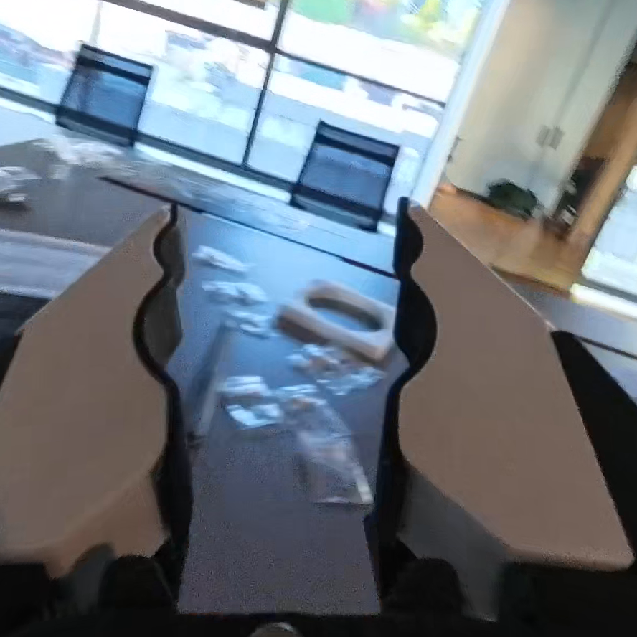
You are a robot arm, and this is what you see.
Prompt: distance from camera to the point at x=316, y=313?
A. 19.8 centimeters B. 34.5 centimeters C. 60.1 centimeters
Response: C. 60.1 centimeters

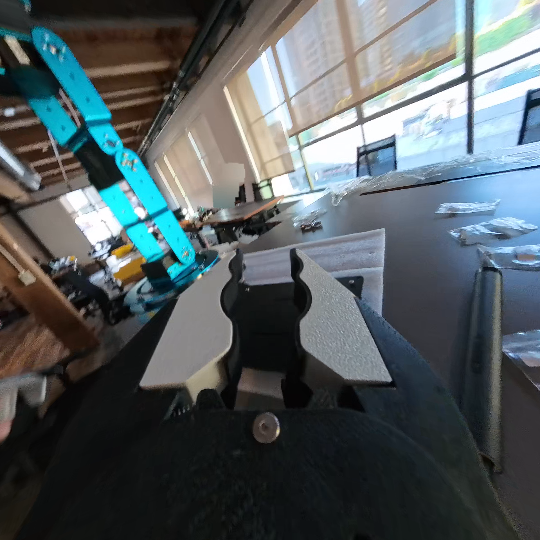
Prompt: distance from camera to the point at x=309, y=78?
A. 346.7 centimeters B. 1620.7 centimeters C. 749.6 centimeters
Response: A. 346.7 centimeters

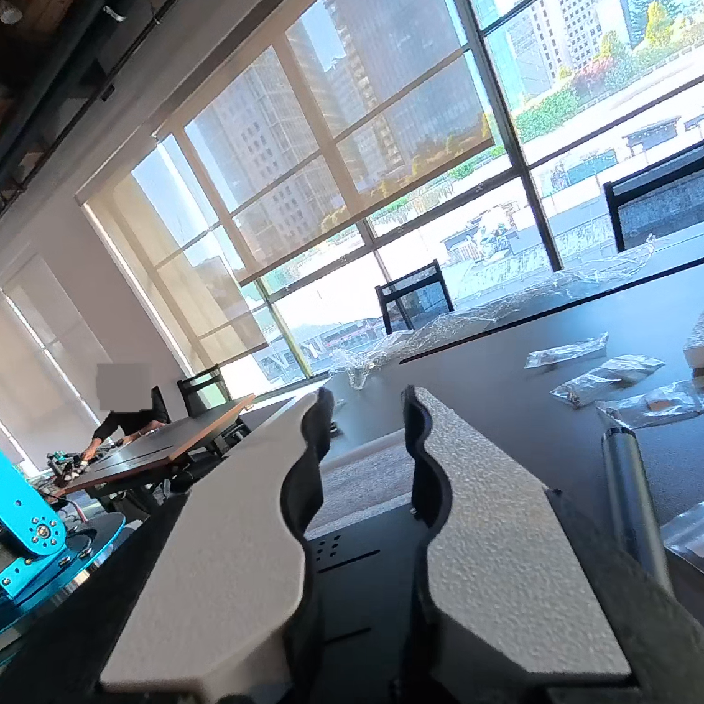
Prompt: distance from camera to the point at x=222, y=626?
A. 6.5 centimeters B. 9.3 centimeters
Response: A. 6.5 centimeters

